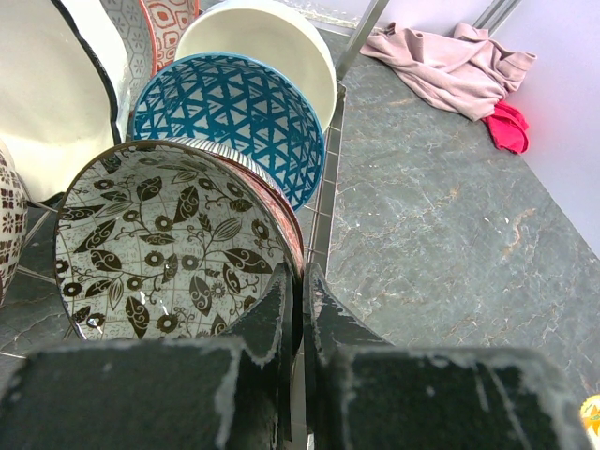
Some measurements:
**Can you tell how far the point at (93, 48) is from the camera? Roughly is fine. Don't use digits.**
Sixteen centimetres

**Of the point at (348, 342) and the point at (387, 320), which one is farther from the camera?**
The point at (387, 320)

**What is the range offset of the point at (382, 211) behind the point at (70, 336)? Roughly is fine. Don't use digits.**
Nineteen centimetres

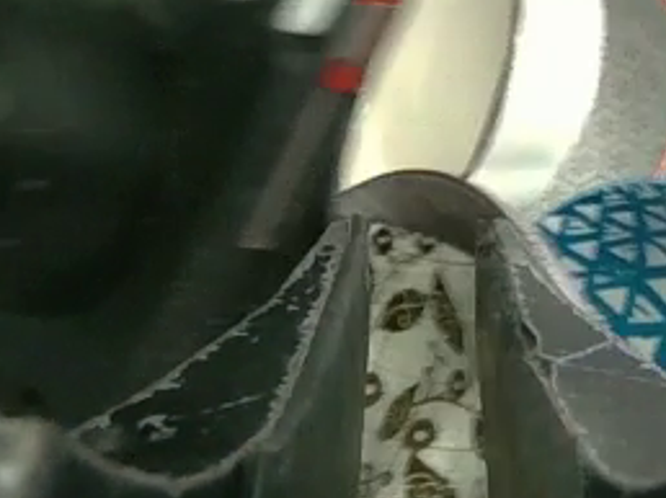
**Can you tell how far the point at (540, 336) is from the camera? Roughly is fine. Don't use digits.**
Ten centimetres

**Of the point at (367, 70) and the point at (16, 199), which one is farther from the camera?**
The point at (367, 70)

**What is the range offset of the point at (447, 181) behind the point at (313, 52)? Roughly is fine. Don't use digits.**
Eleven centimetres

